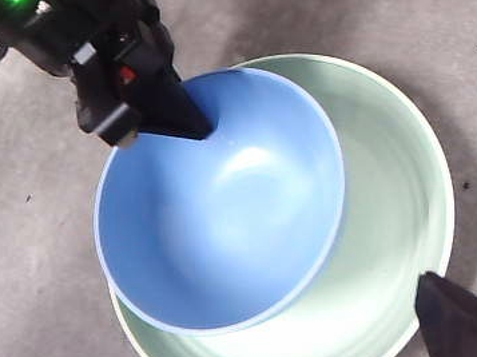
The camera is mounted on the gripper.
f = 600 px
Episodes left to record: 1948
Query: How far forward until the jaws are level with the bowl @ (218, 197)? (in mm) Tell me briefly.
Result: Close to 222 millimetres.
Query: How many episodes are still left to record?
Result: 1948 episodes
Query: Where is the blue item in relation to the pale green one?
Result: The blue bowl is inside or on top of the pale green dish, overlapping its left side.
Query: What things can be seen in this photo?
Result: There is a blue bowl, a larger pale green dish, and black robot gripper parts on a grey surface.
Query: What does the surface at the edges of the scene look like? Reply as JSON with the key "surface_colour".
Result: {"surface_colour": "grey"}
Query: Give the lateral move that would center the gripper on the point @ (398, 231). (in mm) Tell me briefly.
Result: Around 106 millimetres to the right.
